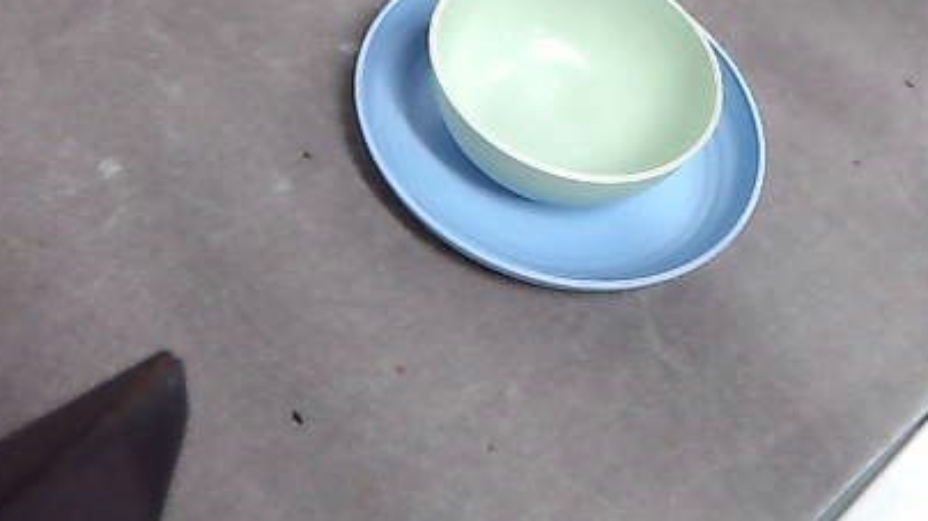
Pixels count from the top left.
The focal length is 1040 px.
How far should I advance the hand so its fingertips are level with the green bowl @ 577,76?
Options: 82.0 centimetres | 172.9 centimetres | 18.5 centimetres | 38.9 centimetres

38.9 centimetres

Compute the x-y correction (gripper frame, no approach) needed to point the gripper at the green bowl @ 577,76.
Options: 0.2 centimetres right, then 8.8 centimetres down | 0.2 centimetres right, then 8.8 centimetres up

0.2 centimetres right, then 8.8 centimetres down

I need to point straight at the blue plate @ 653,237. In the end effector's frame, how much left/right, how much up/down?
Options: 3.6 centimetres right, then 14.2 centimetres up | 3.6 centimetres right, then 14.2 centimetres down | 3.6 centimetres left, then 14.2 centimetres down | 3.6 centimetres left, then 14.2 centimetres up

3.6 centimetres right, then 14.2 centimetres down

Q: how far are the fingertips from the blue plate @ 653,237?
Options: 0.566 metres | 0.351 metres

0.351 metres

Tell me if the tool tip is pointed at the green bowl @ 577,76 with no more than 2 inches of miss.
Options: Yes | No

No

